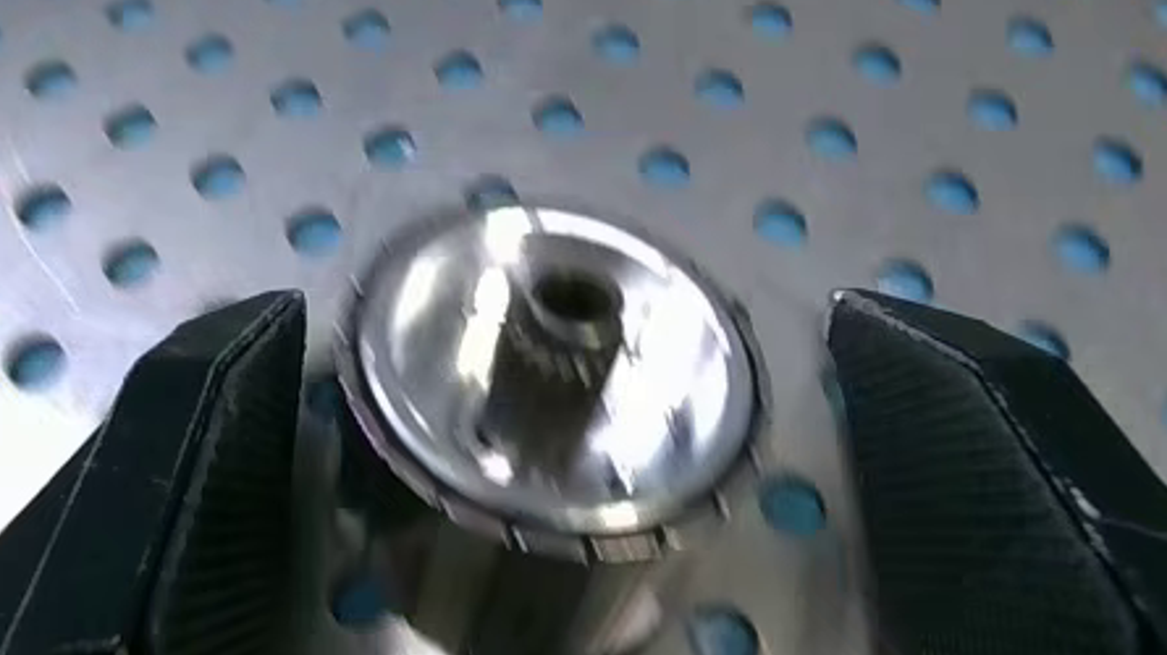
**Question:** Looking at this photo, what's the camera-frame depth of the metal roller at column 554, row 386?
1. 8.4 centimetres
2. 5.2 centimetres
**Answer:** 1

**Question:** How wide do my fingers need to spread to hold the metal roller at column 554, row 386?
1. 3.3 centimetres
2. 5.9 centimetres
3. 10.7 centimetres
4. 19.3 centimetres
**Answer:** 1

